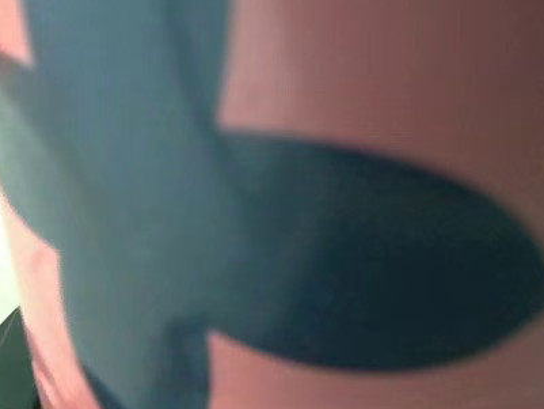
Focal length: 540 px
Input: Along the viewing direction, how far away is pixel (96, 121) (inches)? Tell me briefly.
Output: Pixel (96, 121) lies at roughly 3.1 inches from the camera.
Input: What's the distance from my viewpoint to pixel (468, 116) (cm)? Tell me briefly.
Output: The depth of pixel (468, 116) is 9.0 centimetres.
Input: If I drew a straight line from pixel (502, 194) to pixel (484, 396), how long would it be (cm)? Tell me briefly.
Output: The actual distance between pixel (502, 194) and pixel (484, 396) is close to 5.5 centimetres.
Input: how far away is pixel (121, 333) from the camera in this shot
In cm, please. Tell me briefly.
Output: The depth of pixel (121, 333) is 6.8 centimetres.
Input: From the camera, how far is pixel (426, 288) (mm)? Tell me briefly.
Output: Measured from the camera, pixel (426, 288) is 71 millimetres away.
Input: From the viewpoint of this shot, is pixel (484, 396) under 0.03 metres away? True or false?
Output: False
